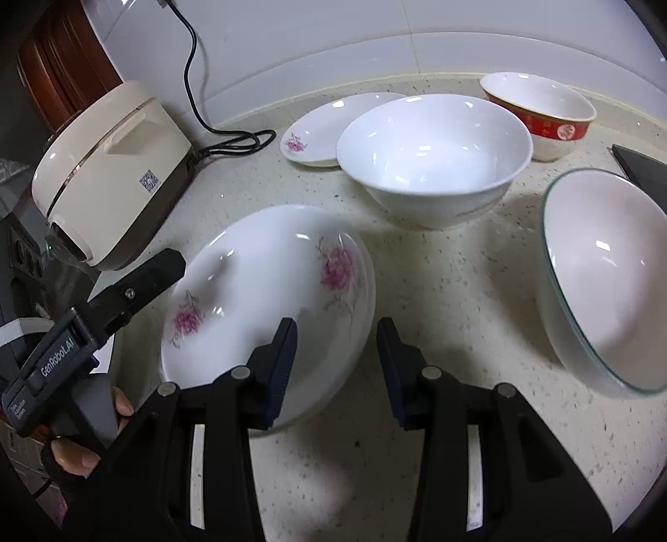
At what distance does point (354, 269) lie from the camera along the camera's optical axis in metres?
0.138

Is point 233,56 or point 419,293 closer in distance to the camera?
point 419,293

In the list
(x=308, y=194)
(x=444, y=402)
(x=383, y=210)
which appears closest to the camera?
(x=444, y=402)

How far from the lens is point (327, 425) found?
4.65 inches

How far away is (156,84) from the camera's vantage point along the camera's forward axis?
0.986ft

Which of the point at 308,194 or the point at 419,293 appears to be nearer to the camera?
the point at 419,293

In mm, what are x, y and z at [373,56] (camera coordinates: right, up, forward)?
(43, 251, 231)

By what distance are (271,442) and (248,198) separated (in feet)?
0.743

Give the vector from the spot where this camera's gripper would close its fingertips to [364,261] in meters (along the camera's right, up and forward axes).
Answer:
(0.013, 0.039, 0.008)

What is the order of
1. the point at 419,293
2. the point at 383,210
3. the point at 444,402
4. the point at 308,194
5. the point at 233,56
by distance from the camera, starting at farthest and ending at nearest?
the point at 233,56 → the point at 308,194 → the point at 383,210 → the point at 419,293 → the point at 444,402

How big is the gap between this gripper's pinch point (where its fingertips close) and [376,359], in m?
0.024

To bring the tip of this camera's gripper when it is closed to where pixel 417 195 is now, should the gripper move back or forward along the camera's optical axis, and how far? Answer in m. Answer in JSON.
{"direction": "back", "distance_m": 0.021}

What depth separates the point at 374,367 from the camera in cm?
12.9

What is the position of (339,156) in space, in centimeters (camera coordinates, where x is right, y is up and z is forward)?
(0.1, 6.3, 13.8)

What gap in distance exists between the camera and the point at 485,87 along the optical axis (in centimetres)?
15.1

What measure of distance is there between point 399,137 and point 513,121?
0.083m

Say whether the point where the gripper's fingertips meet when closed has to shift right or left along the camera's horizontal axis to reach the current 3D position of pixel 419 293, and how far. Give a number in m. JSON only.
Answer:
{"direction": "right", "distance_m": 0.046}

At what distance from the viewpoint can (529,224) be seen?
142 millimetres

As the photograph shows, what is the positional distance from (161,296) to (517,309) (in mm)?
297

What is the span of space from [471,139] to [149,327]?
1.057ft

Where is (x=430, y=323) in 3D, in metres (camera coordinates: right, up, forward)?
(0.051, -0.031, 0.133)

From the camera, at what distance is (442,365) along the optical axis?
0.389ft

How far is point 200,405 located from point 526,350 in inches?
5.88

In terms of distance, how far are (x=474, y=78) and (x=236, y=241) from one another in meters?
0.307

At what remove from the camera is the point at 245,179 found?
0.285m

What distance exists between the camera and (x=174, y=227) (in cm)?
28.8

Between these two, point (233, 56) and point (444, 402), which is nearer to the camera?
point (444, 402)
